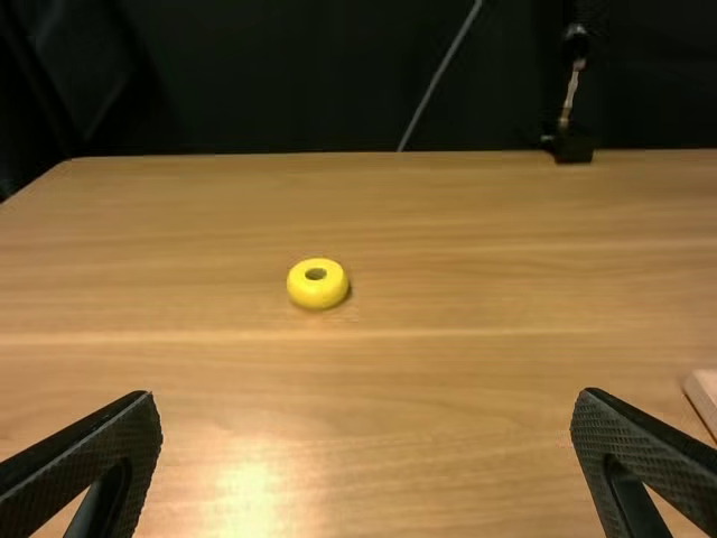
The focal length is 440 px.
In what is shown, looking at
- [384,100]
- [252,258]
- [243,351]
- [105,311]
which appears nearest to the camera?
[243,351]

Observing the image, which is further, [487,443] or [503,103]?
[503,103]

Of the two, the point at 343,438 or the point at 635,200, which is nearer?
the point at 343,438

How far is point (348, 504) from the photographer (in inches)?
8.58

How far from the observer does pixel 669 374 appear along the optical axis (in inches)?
11.13

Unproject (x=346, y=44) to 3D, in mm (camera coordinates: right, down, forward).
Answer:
(-20, -290, 567)

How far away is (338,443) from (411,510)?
5.3cm

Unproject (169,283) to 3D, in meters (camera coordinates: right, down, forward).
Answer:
(-0.162, 0.014, 0.368)

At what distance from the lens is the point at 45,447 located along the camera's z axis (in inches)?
2.50

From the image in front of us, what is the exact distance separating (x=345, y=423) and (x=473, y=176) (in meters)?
0.37

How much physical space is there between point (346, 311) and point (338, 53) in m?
0.39

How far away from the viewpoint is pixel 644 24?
0.57 meters

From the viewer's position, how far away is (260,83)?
1.922 ft

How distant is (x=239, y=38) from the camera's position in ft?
1.84

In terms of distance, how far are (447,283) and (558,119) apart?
370mm

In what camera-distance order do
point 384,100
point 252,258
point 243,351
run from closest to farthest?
1. point 243,351
2. point 252,258
3. point 384,100

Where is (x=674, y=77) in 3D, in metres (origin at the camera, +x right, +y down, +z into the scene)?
(0.438, -0.265, 0.608)

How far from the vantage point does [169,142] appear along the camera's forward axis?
623 millimetres

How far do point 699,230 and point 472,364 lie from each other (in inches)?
12.26

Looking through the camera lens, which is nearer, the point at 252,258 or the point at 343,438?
the point at 343,438

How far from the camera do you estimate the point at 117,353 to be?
304 mm

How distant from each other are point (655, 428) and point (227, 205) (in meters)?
0.46

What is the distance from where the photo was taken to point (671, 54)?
0.59 meters
